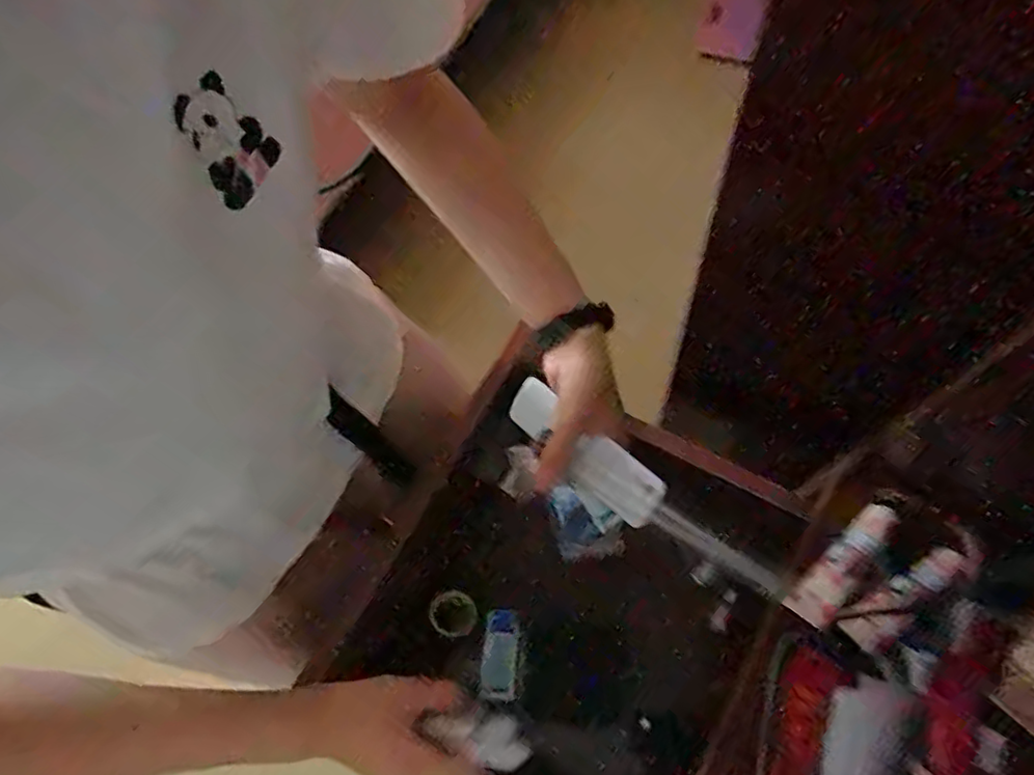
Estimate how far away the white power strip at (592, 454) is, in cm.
46.8
